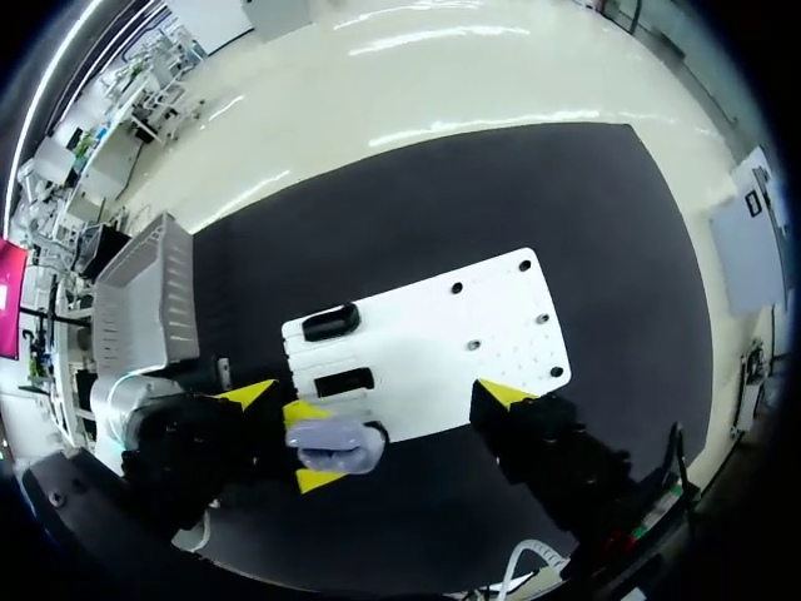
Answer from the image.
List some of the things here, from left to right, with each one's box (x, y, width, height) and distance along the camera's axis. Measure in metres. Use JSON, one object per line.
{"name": "white perforated board", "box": [282, 249, 289, 193], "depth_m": 0.261}
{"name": "black plastic part", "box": [302, 303, 58, 39], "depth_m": 0.250}
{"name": "black plastic part", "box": [315, 368, 59, 29], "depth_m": 0.247}

